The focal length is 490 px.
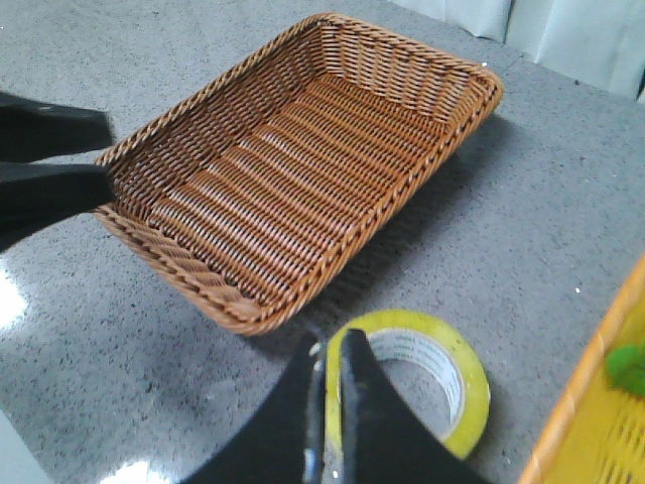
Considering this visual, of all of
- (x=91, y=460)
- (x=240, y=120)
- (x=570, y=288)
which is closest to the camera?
(x=91, y=460)

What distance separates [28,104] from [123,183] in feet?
0.673

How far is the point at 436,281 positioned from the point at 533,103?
0.823 ft

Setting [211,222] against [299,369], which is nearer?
[299,369]

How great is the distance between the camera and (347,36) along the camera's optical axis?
53.8cm

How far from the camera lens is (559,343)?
1.230 ft

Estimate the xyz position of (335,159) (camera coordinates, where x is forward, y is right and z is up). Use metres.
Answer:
(0.492, 0.009, 0.072)

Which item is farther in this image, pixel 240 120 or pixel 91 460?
pixel 240 120

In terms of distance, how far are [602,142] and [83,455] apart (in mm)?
528

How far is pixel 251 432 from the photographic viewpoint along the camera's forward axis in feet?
0.240

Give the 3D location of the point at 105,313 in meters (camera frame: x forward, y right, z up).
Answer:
(0.422, -0.188, -0.069)

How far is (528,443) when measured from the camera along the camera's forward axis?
0.335 meters

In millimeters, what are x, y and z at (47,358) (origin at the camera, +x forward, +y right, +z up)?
(403, -225, -102)

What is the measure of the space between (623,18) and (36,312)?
589mm

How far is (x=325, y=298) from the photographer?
412mm

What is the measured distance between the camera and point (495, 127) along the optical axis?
517 millimetres

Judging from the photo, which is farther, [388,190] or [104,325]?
[388,190]

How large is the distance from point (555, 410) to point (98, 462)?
30.5 cm

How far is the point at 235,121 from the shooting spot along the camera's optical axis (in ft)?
1.687

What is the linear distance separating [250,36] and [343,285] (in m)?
0.403

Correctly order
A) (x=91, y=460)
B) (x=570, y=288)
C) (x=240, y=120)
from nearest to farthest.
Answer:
(x=91, y=460) < (x=570, y=288) < (x=240, y=120)

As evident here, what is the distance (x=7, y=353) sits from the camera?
1.340ft

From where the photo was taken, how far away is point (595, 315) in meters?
0.386
